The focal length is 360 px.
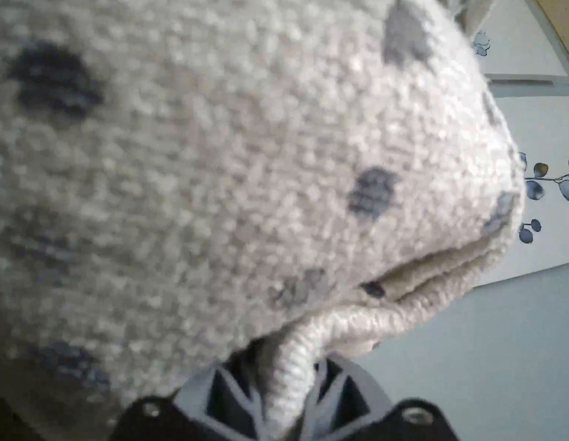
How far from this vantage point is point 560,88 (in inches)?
51.50

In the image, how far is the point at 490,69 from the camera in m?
1.246

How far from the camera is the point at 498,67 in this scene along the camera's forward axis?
125.7 centimetres

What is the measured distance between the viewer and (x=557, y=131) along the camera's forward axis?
1.197 meters

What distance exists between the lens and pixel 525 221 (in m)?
1.068

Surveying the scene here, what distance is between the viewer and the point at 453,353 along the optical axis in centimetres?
93.4

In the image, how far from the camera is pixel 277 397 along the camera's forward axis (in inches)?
3.24

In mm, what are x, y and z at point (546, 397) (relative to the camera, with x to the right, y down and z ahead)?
(772, 512, 925)

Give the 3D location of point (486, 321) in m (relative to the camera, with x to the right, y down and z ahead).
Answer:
(0.575, 0.282, 0.971)

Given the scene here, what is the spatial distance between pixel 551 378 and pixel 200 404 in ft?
4.136

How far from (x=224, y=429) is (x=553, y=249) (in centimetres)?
130.7

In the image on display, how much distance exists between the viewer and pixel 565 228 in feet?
3.540

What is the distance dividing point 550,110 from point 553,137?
0.121m

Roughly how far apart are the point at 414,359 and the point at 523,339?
0.354 m

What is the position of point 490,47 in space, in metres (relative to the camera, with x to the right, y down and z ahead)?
(0.778, -0.659, 1.283)

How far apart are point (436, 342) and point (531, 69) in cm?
111.7

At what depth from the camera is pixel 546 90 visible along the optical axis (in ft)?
4.214
